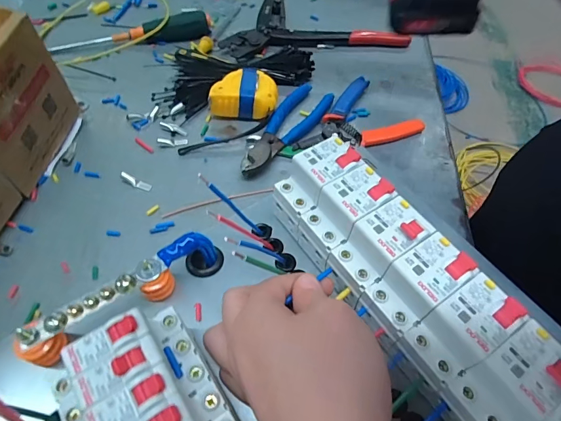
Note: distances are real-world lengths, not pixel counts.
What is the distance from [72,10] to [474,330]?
2.227ft

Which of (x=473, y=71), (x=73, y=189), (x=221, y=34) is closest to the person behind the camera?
(x=73, y=189)

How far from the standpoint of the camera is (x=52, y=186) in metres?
0.371

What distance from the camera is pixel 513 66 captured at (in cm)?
132.5

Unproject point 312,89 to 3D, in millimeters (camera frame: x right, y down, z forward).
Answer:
(41, -153, 475)

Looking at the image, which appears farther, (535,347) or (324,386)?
(535,347)

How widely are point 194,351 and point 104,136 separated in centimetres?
29.1

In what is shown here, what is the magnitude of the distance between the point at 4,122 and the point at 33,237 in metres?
0.101

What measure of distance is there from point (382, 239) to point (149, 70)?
0.368 m

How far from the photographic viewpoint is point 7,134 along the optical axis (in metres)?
0.324

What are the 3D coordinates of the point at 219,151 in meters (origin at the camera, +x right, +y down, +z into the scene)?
(-0.065, -0.063, 0.404)

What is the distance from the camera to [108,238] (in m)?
0.338

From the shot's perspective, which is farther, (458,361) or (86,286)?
(86,286)

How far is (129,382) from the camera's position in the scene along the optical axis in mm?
191

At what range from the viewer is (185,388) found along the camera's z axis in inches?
8.32

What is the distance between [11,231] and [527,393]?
15.96 inches

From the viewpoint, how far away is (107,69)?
485 mm

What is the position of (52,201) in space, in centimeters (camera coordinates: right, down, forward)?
(-21.9, -0.9, 36.1)

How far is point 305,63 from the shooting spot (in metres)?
0.477

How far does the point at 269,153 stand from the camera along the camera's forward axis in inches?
15.36

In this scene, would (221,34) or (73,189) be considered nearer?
(73,189)

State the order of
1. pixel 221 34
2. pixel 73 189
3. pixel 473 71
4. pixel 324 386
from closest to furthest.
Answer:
1. pixel 324 386
2. pixel 73 189
3. pixel 221 34
4. pixel 473 71

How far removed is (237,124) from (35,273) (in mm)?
247
